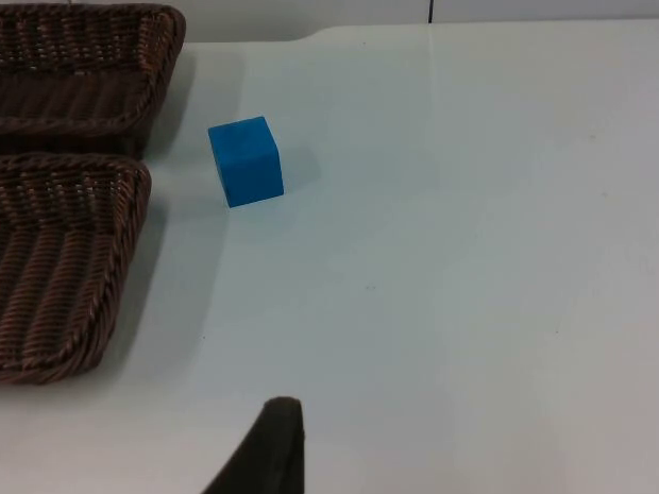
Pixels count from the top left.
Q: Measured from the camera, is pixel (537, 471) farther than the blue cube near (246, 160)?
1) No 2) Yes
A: 1
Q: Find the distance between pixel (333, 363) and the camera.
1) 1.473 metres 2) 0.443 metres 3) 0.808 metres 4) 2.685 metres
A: 2
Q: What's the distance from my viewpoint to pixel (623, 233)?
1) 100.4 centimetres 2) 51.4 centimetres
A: 2
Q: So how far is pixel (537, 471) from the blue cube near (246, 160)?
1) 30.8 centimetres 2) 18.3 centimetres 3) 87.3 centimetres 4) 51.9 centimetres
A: 1
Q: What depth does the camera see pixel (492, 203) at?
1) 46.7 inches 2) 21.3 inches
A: 2
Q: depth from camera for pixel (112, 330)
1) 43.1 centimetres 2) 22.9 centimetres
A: 1
